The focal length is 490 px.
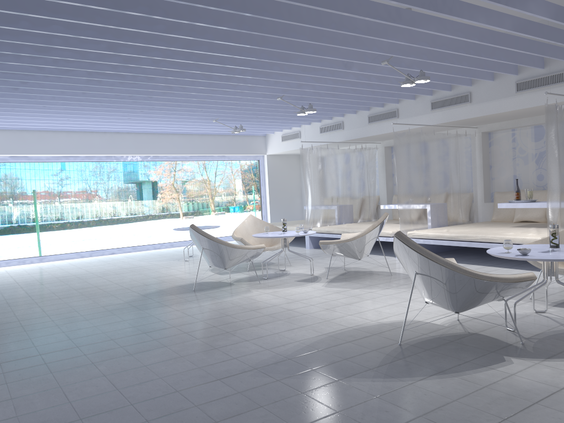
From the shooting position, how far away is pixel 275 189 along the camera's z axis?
1193 cm

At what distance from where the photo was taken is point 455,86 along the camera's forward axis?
7.35m

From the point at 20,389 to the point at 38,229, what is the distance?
8.66 meters

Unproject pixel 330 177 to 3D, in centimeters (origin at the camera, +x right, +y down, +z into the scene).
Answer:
(93, -65, 929)

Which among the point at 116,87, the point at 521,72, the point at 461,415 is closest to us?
the point at 461,415

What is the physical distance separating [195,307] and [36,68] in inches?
120

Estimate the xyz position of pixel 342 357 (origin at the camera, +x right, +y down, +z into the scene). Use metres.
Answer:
(0.38, 0.92, 3.08)

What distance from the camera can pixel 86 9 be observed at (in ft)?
12.4

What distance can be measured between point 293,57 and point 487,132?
14.5 ft

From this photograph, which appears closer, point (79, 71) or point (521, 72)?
point (79, 71)

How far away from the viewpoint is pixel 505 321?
11.4ft

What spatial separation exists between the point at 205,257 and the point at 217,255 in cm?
28

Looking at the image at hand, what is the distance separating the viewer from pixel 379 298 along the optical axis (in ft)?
15.2

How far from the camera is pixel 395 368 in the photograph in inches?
112

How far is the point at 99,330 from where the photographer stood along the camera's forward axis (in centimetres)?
404

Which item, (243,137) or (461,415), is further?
(243,137)

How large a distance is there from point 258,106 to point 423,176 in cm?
284

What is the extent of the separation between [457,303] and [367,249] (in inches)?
106

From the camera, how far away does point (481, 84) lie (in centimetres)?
700

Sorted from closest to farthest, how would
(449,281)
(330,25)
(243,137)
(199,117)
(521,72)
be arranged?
(449,281)
(330,25)
(521,72)
(199,117)
(243,137)

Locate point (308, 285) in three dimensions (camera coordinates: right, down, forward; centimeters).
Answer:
(30, 83, 552)

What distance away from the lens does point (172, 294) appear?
538 cm

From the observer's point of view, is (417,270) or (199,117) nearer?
(417,270)
